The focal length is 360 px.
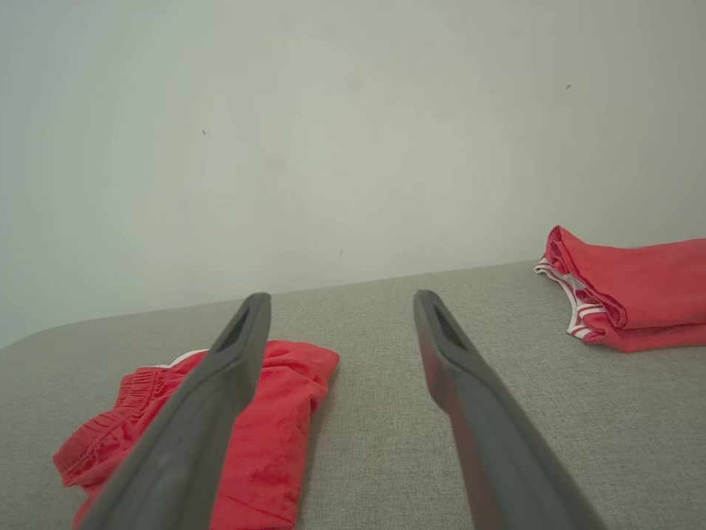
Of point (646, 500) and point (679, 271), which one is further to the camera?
point (679, 271)

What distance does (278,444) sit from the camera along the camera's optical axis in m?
0.209

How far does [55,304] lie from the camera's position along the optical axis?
2.581 ft

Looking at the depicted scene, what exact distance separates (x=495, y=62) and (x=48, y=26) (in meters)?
0.724

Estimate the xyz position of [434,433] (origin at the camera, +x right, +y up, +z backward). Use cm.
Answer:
(5.6, -11.3, -23.4)

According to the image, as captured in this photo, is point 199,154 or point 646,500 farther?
point 199,154

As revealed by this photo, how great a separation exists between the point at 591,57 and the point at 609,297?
0.414m

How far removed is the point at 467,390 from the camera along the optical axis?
2.90 inches

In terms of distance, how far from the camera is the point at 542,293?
14.77 inches

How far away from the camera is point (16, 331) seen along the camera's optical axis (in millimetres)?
828

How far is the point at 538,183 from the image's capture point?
0.585 meters

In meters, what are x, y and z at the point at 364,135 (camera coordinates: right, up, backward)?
(0.019, 0.207, -0.596)

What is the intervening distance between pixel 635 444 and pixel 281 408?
0.712 feet

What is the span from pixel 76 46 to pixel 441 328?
0.802m

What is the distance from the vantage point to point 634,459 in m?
0.193

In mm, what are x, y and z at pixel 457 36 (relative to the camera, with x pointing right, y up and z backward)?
(151, 327, -536)

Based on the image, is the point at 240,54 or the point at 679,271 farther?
the point at 240,54

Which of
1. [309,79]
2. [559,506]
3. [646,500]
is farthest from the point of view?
[309,79]

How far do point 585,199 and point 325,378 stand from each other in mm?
539

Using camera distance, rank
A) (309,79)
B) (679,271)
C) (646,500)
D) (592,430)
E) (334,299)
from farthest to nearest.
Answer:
1. (309,79)
2. (334,299)
3. (679,271)
4. (592,430)
5. (646,500)

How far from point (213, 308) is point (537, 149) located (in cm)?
54.2

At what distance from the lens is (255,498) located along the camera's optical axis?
0.187m

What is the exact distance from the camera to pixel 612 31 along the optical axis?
50.9 centimetres
